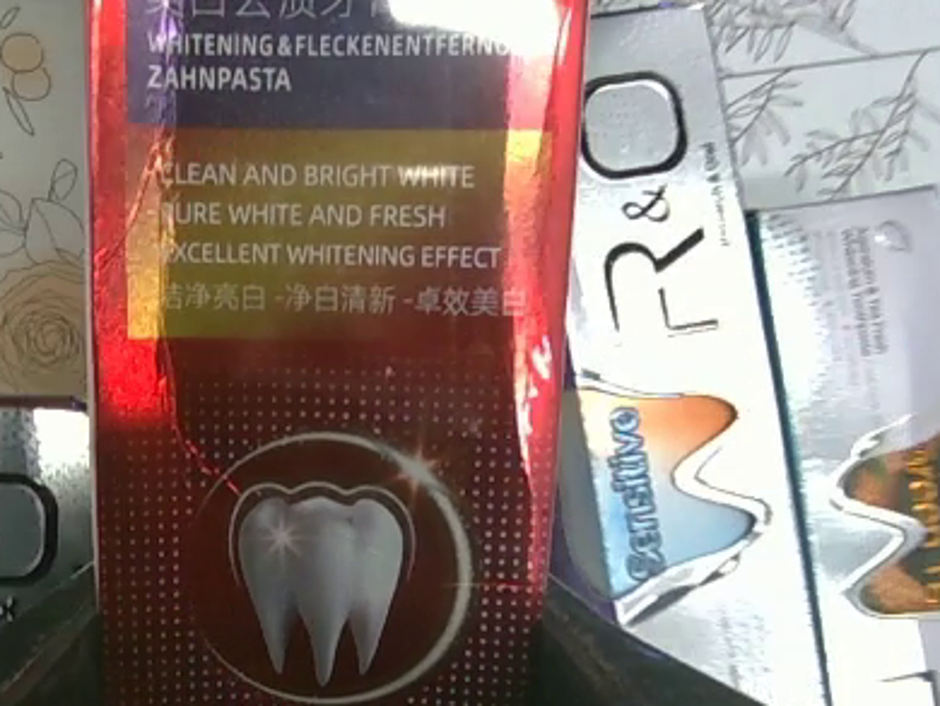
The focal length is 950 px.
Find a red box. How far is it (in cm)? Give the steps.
Position in the image: (336, 54)
Opposite edges: (97, 397), (557, 397)
Apparent size = 557 − 97 = 460 px
True size ≈ 5.3 cm
Distance from the camera = focal length × true size / apparent size = 950 × 5.3 / 460 = 10.9 cm
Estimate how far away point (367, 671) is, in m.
0.113
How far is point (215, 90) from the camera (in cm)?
10.2
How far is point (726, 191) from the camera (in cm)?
21.3
